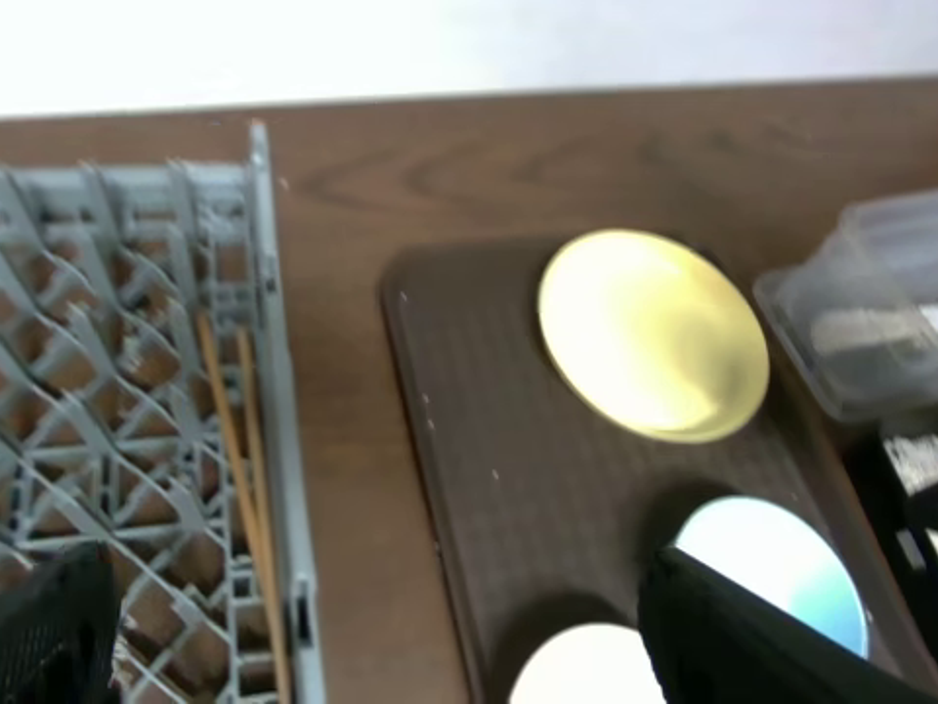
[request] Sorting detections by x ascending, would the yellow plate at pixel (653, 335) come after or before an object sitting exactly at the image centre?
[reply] after
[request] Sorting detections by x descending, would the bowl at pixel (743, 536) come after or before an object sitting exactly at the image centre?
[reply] before
